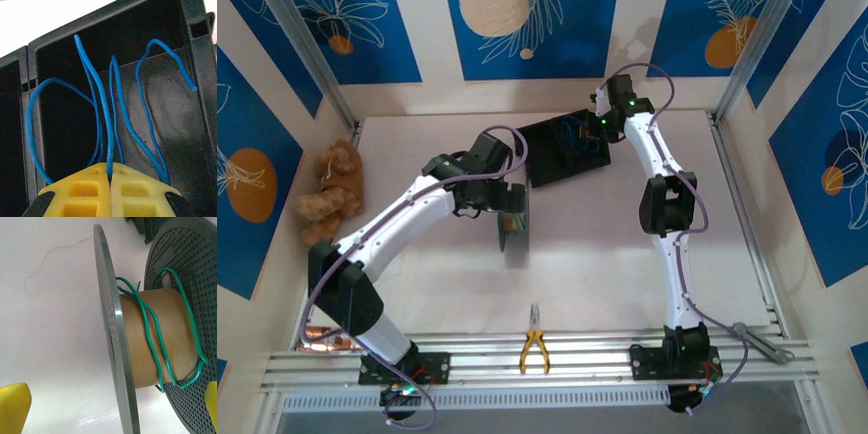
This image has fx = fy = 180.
Input: What is the projected distance from the fingertips to the brown core at pixel column 176, row 330 along the approach direction? [mm] A rough figure will do.
Output: 45 mm
Input: Figure out if the end effector must move up or down in its own image frame to point at the brown core at pixel column 176, row 330.
Output: Up
Input: Is the brown core at pixel column 176, row 330 located on the left relative to the gripper in this image? Answer yes or no.
Output: No
